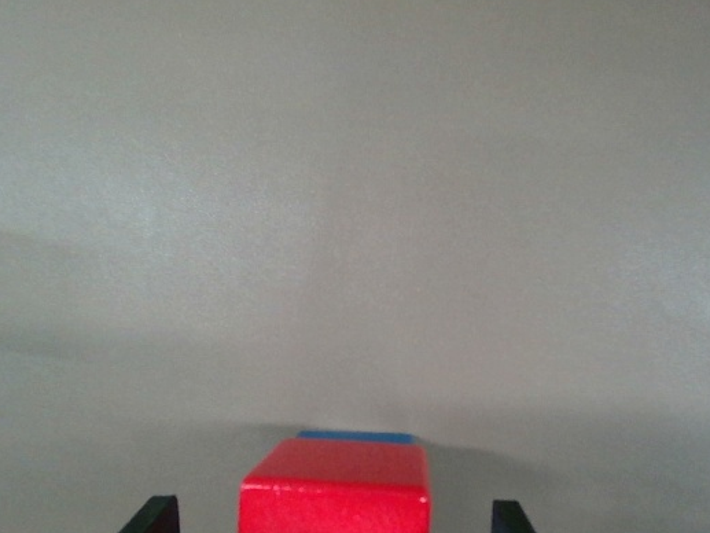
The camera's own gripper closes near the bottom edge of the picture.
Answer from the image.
1. How far away from the viewer does the red block sit? (Unit: cm)
15.5 cm or so.
